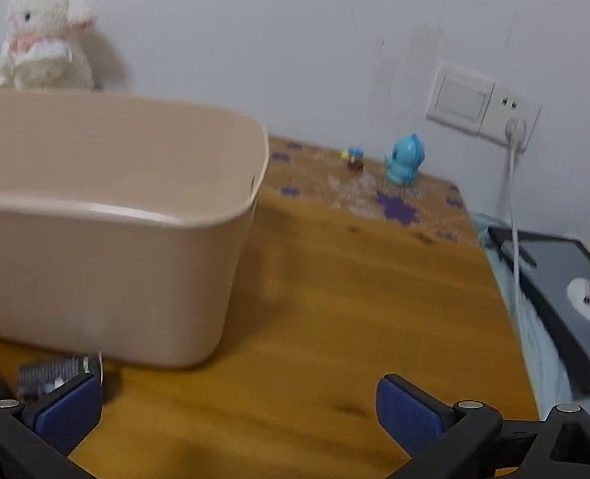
Input: depth of the blue figurine at (x=405, y=160)
Output: About 23.7 in.
Input: How far does pixel (x=549, y=86) sit from the blue figurine at (x=405, y=160)?
Output: Straight line: 11.1 in.
Input: Quick one: depth of pixel (x=42, y=27)?
Output: It's about 20.3 in away.
Input: What's the depth of pixel (x=533, y=330) in this frame?
Output: The depth is 19.9 in.
Input: Give the depth of pixel (x=357, y=80) relative to the camera.
Output: About 24.9 in.
